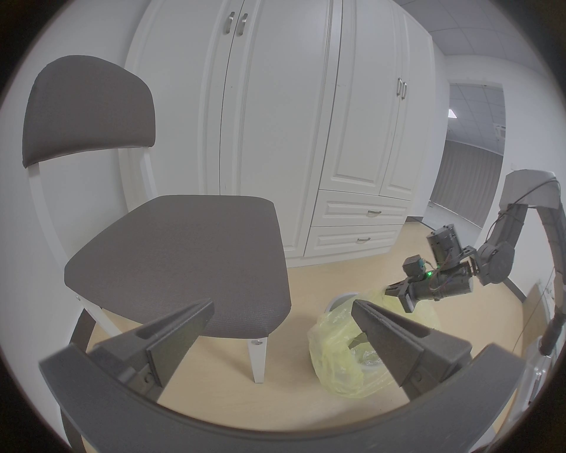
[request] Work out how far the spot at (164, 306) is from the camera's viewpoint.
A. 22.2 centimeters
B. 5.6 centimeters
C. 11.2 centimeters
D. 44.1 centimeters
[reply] C.
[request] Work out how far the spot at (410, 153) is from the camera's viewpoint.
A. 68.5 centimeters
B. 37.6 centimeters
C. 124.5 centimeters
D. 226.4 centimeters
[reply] A.
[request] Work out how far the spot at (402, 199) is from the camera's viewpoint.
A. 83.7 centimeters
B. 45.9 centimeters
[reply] A.
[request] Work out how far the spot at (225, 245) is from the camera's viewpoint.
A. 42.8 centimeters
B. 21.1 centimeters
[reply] B.
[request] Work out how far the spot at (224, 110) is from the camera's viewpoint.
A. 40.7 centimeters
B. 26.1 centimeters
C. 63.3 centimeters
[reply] A.
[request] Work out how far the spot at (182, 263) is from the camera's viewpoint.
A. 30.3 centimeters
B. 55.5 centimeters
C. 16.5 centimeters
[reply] C.
